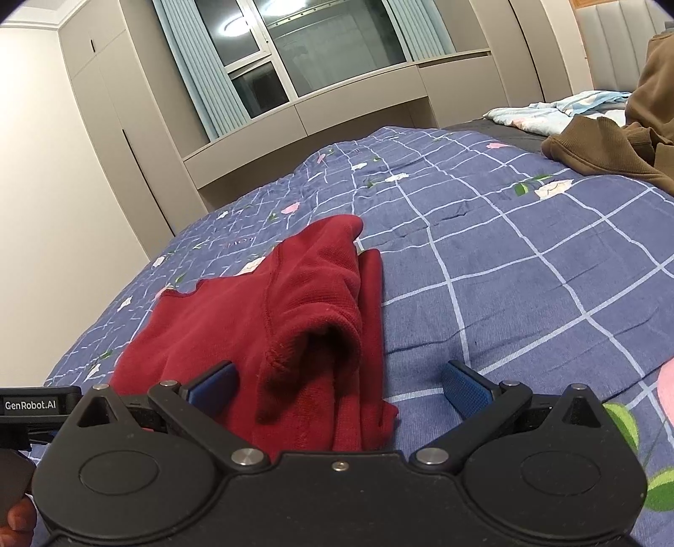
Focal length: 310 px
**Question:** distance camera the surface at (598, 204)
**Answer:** About 18.7 cm

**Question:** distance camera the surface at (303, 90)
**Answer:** About 199.0 cm

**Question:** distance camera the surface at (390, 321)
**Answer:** About 18.3 cm

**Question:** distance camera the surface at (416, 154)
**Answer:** About 56.8 cm

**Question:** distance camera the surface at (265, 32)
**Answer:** About 168.4 cm

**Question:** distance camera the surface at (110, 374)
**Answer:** About 30.4 cm

